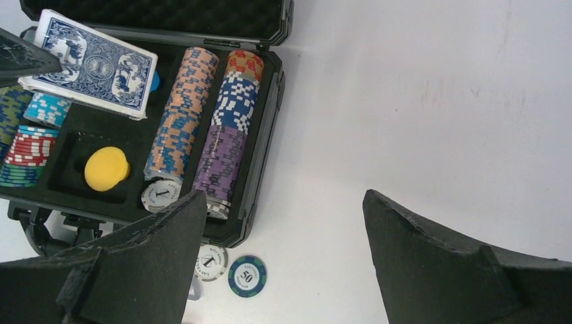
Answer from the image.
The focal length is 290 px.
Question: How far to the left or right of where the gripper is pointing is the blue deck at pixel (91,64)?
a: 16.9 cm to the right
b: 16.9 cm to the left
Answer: b

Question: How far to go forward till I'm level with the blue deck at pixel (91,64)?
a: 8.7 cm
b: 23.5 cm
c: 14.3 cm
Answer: c

